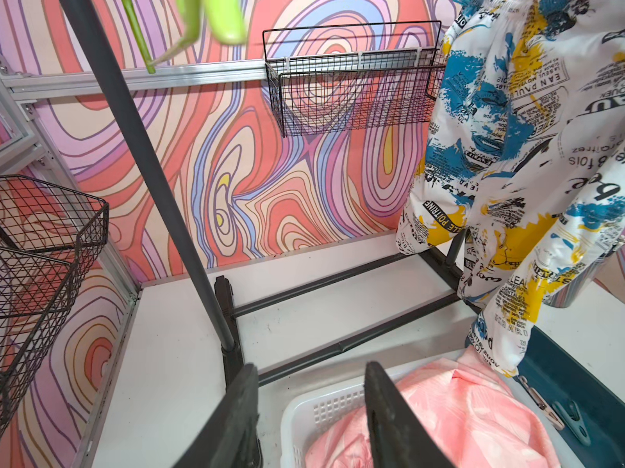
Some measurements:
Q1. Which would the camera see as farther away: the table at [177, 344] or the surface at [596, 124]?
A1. table at [177, 344]

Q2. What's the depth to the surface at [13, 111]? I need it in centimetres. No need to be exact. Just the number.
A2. 43

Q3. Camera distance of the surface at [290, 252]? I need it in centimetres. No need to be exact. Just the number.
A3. 79

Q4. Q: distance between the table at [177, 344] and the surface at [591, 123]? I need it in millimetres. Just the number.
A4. 716

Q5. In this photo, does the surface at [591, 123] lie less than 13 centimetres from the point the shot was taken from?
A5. no

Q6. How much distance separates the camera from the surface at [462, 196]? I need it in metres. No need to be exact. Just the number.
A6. 0.45

